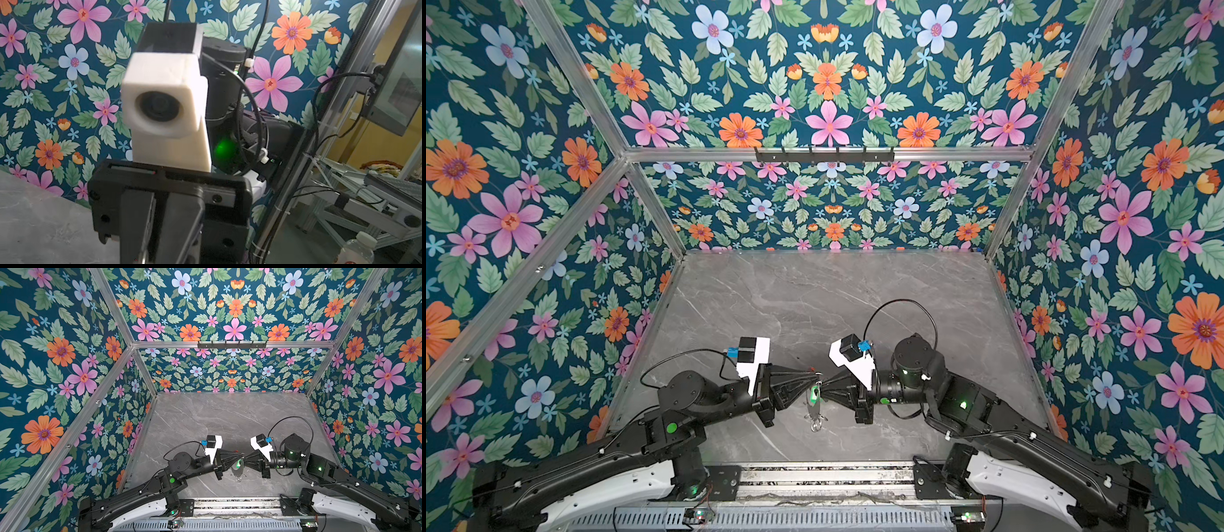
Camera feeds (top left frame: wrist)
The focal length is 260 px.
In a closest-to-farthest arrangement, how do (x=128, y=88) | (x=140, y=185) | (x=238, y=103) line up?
(x=128, y=88)
(x=140, y=185)
(x=238, y=103)

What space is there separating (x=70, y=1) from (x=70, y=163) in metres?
0.42

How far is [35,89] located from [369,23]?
2.707 ft

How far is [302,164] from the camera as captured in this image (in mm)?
715

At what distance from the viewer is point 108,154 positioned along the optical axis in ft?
2.31

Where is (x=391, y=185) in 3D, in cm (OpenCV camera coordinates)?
(30.0, 8.7, 55.8)

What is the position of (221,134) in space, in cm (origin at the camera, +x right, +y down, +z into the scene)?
(0.6, 0.2, 27.0)

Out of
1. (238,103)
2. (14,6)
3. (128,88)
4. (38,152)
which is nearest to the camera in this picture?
(128,88)

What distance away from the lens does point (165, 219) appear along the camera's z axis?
142 mm

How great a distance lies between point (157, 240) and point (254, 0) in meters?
0.63

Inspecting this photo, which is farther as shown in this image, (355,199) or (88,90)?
(355,199)

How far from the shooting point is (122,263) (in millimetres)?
120

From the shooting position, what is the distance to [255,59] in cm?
69.0

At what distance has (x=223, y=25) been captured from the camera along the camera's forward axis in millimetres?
662

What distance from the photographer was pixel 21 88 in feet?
2.08

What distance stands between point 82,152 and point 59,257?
289 millimetres

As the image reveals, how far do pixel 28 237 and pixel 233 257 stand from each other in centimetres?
51.5

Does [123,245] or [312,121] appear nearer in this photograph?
[123,245]

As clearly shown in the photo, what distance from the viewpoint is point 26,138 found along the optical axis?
664 millimetres

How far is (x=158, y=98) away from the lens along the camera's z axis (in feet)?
0.38

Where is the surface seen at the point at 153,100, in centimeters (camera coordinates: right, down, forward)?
(-2.7, -1.4, 11.8)

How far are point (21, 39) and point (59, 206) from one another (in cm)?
43.7

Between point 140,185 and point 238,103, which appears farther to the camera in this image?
point 238,103
